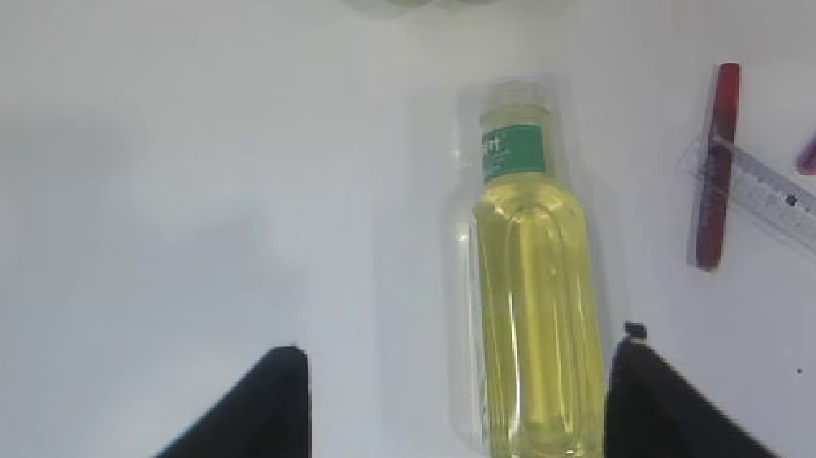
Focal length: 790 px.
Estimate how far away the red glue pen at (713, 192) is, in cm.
49.6
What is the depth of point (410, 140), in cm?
47.9
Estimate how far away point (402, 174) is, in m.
0.472
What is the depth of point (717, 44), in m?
0.500
